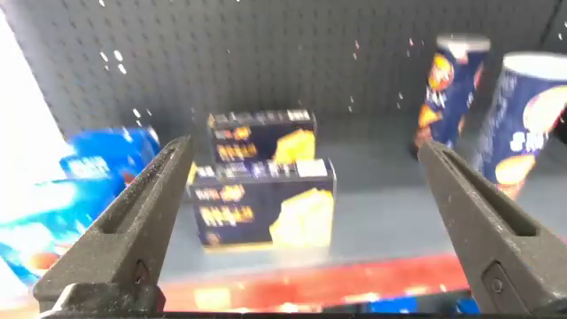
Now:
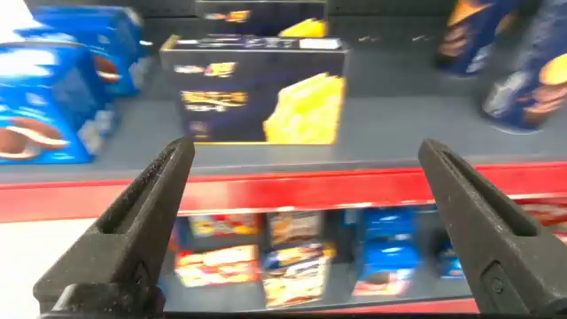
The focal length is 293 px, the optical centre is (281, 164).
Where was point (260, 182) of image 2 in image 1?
[268, 284]
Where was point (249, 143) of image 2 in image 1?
[256, 248]
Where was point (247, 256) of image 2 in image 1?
out of view
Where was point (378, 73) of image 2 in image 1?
[364, 166]
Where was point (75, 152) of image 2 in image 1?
hidden
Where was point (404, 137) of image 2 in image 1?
[391, 229]
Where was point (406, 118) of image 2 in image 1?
[391, 209]
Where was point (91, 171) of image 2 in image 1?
hidden
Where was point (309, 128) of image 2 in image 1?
[308, 230]
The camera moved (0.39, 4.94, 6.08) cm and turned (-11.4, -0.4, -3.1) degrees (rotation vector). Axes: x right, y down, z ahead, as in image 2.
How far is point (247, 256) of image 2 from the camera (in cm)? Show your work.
In image 1: out of view, so can't triangulate
Estimated depth ~ 59.2 cm
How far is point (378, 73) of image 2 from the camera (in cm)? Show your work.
In image 1: (364, 166)
Lens distortion: small
Without the rotation = (364, 166) rotated by (11.4, 0.4, 3.1) degrees = (369, 112)
Parallax in y = 112 - 73 = 39 px
Pixels from centre = 112 - 164 = -52 px
Depth = (focal length * move down - pixels from centre * move ahead) / parallax = (293 * 4.94 - (-52) * 6.08) / 39 = (1447.42 - (-316.16)) / 39 = 1763.58 / 39 = 45.2 cm
